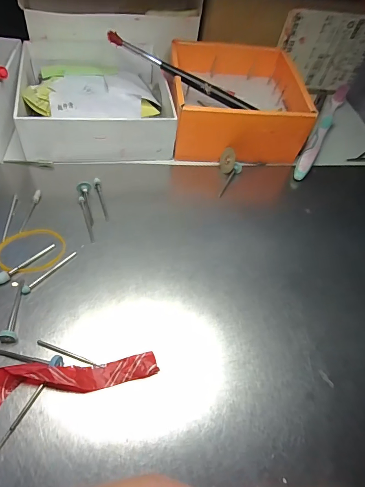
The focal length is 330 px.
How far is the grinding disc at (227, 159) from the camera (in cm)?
29.5
